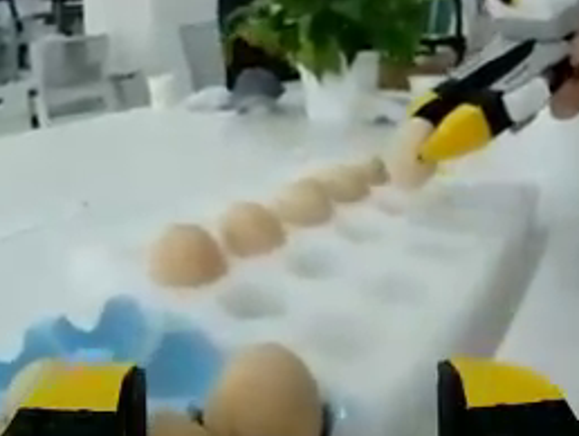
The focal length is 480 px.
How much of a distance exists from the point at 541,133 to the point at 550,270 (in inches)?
18.57

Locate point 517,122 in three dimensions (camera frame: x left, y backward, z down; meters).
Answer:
(-0.153, -0.288, -0.059)

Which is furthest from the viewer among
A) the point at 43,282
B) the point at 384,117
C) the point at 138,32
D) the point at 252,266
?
the point at 138,32

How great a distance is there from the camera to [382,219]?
0.339 meters

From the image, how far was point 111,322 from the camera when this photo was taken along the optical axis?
229 mm

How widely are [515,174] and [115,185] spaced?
0.471 meters

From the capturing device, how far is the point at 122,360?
0.193 m

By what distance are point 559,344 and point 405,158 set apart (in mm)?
158

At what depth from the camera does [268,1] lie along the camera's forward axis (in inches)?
31.70

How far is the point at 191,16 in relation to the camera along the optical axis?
10.577 feet

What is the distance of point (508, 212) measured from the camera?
1.105ft

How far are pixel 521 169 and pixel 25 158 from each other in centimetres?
73.7

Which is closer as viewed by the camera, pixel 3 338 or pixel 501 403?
pixel 501 403

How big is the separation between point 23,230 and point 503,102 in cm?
42.7

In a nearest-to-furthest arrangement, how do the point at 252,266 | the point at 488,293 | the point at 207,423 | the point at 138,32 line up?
the point at 207,423, the point at 488,293, the point at 252,266, the point at 138,32

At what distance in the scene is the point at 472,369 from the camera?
10.0 centimetres

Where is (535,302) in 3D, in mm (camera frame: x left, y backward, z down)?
(-151, -266, 57)

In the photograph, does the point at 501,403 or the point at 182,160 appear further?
the point at 182,160

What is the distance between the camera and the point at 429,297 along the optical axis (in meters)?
0.240

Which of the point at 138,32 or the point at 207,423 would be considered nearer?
the point at 207,423

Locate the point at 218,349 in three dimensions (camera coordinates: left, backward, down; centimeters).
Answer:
(3.0, -20.1, 5.8)

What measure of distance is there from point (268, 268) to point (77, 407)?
191 mm

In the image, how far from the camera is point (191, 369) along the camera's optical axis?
0.192m
